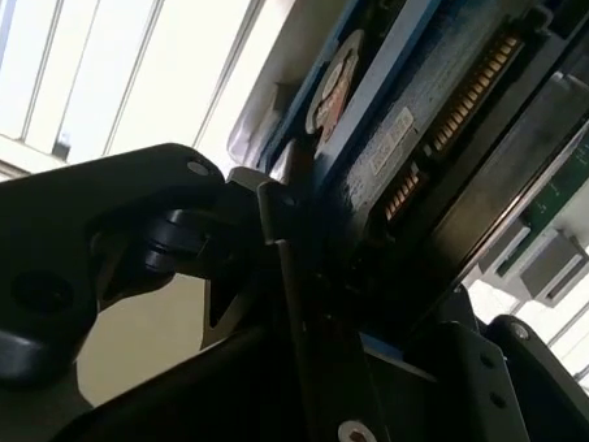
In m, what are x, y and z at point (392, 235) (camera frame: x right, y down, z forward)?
(0.021, 0.003, 0.112)

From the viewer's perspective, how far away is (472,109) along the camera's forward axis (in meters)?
0.10

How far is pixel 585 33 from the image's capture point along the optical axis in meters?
0.09

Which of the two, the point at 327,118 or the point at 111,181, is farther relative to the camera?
the point at 327,118

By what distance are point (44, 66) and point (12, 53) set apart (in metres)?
0.01

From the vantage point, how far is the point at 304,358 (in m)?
0.08

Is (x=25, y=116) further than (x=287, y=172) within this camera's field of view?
Yes

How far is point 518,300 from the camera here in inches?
12.26

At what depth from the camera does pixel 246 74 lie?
0.814 ft

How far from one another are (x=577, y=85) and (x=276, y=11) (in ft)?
0.56

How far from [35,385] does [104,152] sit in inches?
8.84

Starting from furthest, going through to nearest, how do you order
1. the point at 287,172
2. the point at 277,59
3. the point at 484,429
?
1. the point at 277,59
2. the point at 287,172
3. the point at 484,429

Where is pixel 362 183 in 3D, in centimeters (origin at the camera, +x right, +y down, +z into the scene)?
(1.6, -0.9, 12.4)

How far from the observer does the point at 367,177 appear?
12.2 centimetres

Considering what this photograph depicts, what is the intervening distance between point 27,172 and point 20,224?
9.10 inches

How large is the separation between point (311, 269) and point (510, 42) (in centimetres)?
5.7

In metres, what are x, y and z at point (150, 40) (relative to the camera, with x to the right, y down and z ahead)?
(-0.067, -0.084, 0.242)

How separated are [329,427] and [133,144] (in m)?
0.23

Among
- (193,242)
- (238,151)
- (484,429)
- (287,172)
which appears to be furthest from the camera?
(238,151)

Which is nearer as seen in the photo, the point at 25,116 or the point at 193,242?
the point at 193,242

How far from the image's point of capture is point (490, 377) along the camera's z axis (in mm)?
91

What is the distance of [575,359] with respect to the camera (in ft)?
1.10

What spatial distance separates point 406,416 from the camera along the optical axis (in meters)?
0.09
